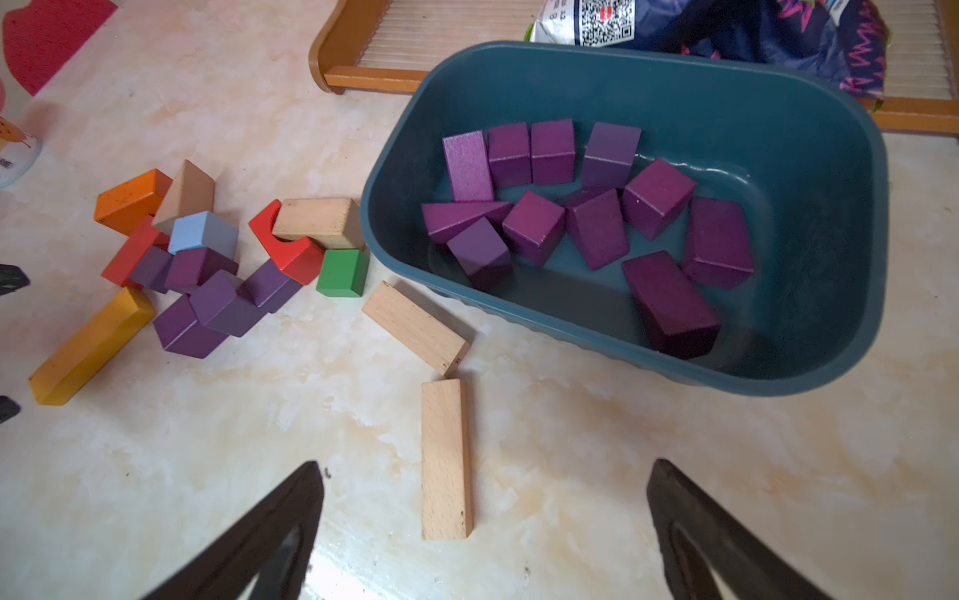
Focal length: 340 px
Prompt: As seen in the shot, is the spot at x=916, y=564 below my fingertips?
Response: yes

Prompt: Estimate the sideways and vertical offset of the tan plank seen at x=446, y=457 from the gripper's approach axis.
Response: 21 mm left; 74 mm down

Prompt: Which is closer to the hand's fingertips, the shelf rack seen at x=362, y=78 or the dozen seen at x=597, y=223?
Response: dozen

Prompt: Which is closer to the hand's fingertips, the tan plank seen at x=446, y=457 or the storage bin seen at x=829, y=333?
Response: tan plank

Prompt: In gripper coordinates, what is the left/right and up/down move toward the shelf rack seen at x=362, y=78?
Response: 111 mm left; 111 mm up

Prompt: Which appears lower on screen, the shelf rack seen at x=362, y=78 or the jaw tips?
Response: the jaw tips

